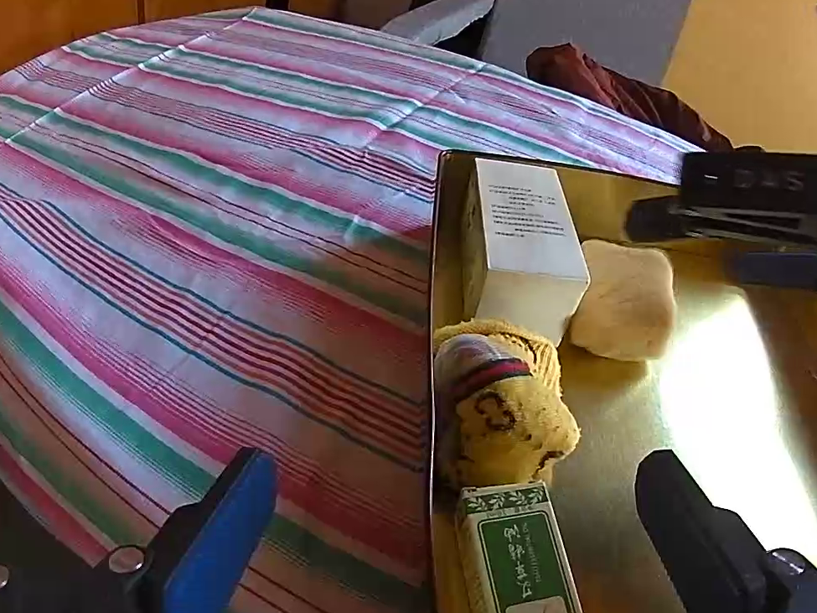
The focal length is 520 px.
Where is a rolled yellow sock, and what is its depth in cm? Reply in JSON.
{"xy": [508, 402], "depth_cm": 17.6}
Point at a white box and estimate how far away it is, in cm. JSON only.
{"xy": [524, 235], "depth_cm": 24.6}
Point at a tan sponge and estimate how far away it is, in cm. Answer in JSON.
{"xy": [625, 298], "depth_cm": 25.4}
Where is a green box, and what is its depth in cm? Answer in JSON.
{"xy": [524, 579], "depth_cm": 15.2}
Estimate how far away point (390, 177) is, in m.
0.357
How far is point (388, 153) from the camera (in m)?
0.376
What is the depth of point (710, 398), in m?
0.264
